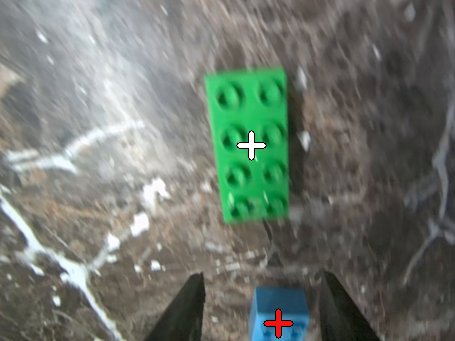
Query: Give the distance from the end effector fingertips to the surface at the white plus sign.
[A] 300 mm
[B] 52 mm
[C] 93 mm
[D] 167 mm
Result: [B] 52 mm
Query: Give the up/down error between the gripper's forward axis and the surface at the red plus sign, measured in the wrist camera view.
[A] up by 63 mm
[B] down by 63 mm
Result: [B] down by 63 mm
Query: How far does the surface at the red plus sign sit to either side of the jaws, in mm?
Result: right by 12 mm
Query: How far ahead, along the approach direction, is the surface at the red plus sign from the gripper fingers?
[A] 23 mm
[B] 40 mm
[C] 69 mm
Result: [A] 23 mm
